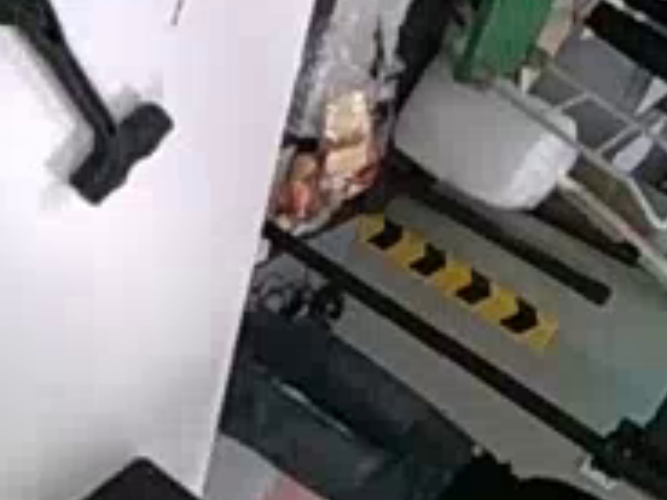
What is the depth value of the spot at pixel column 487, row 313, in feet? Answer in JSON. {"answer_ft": 8.8}
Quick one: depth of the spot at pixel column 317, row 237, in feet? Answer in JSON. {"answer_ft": 8.9}
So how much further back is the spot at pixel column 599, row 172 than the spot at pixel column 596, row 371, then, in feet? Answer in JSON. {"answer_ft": 1.6}
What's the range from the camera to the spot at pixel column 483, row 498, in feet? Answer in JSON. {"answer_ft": 5.8}
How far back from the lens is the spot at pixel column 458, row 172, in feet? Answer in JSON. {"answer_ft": 8.3}
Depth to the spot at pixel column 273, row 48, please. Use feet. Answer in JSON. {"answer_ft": 1.9}
